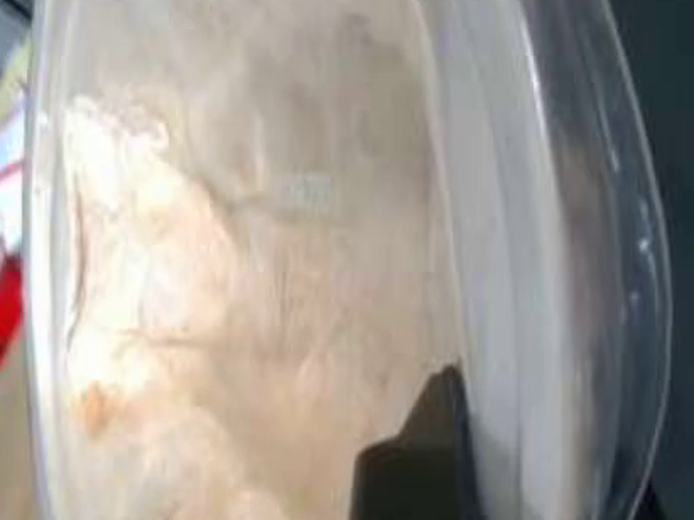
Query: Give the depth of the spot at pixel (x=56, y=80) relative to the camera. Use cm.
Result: 19.3
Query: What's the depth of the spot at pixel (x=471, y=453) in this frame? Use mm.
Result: 113
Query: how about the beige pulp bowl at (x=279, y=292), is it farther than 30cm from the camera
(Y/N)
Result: N.
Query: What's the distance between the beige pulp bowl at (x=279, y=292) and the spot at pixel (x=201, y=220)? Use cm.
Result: 2.2
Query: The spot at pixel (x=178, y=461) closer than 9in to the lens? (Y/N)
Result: Y.
